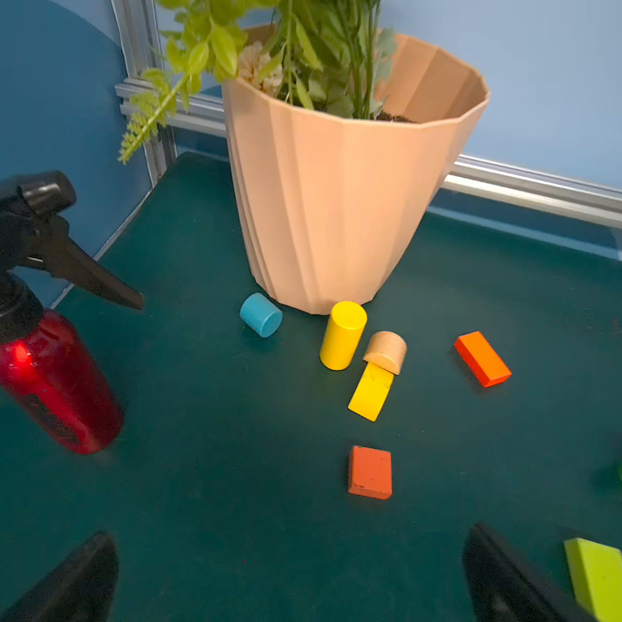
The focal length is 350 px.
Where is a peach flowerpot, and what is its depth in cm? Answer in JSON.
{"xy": [338, 182], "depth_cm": 22.8}
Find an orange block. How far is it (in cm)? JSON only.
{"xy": [490, 370], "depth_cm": 31.6}
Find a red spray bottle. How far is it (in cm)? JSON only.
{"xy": [0, 227], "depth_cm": 14.1}
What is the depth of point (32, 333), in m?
0.182
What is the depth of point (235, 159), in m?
0.263
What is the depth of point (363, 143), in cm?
20.6
